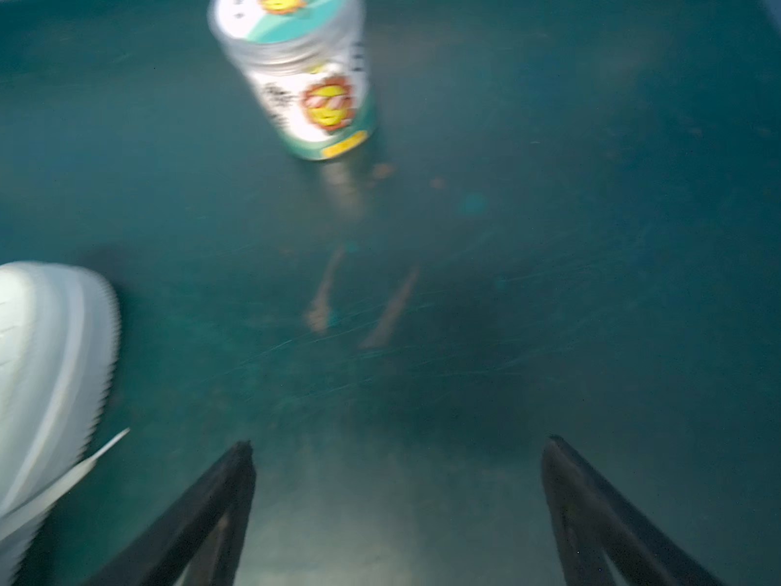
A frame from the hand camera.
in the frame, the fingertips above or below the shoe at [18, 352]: below
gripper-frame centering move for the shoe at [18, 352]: left 188 mm, then down 25 mm
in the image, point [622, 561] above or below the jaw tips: below
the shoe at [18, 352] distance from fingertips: 203 mm
